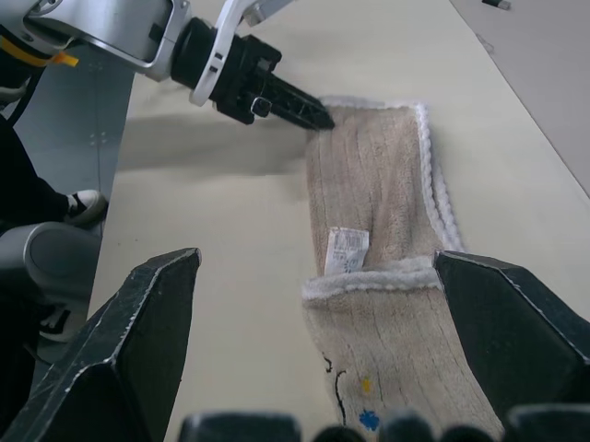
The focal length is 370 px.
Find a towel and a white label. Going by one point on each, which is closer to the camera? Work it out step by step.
Towel: pixel (370, 174), depth ≈ 29.3 cm
White label: pixel (348, 250), depth ≈ 25.4 cm
Comparison: 25.4 < 29.3
Closer to the camera: white label
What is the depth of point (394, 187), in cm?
28.5
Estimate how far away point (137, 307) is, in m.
0.065
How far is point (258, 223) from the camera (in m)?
0.270
